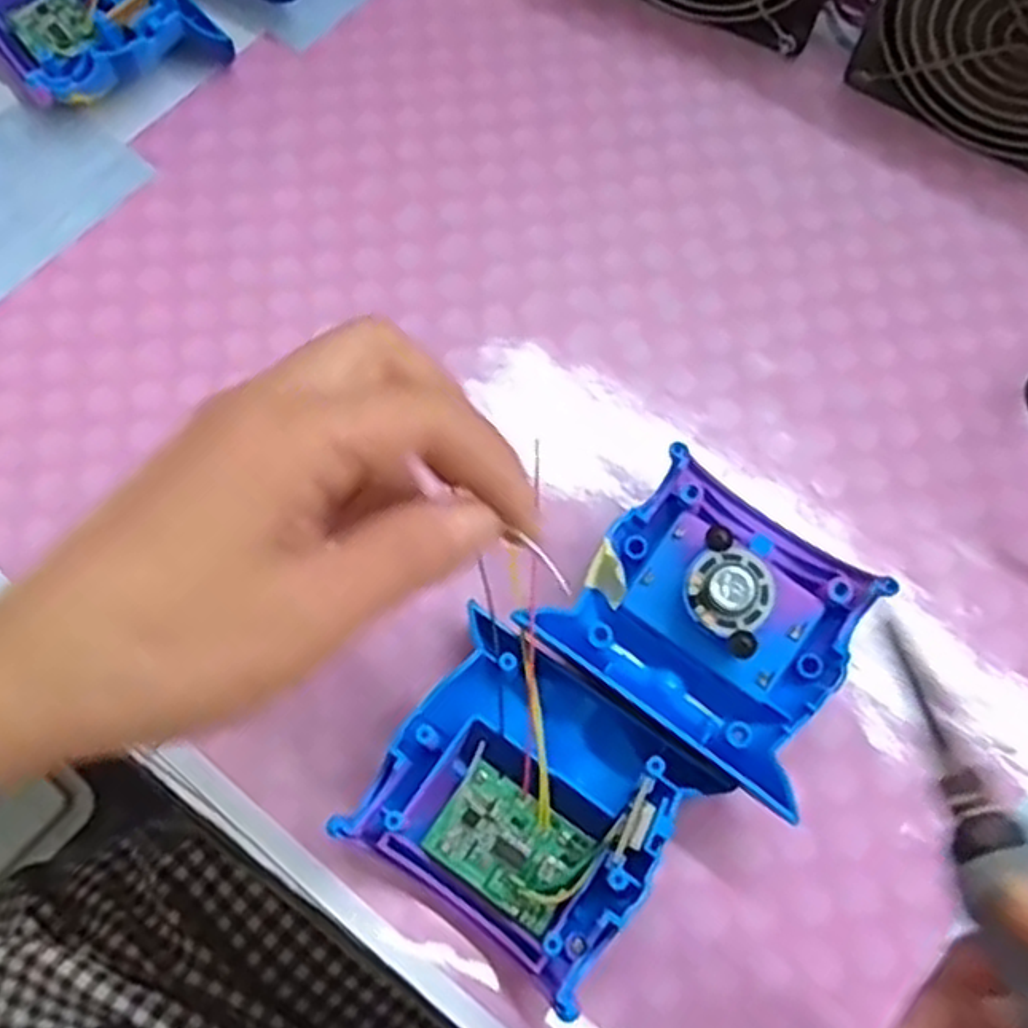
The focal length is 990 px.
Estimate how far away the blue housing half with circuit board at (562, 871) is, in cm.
29.4
